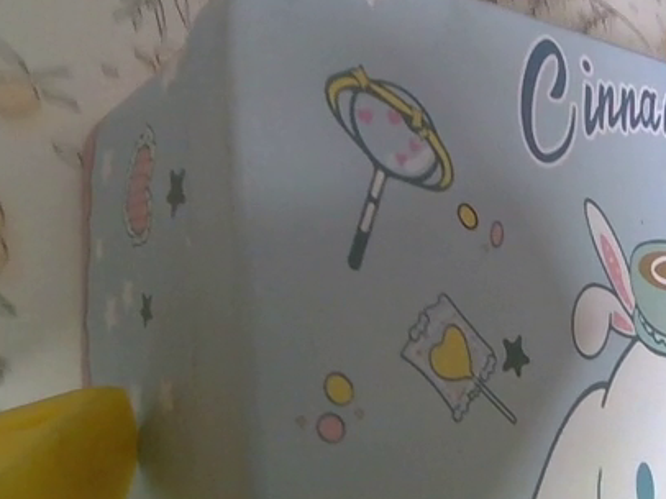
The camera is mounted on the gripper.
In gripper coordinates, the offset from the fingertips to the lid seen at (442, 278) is 0cm to the left, 2cm up and 0cm forward.
